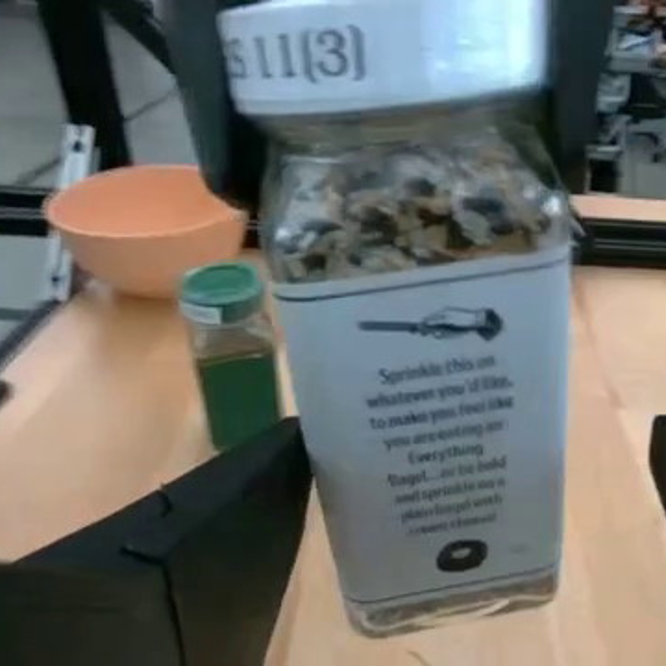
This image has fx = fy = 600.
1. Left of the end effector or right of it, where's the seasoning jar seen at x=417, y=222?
left
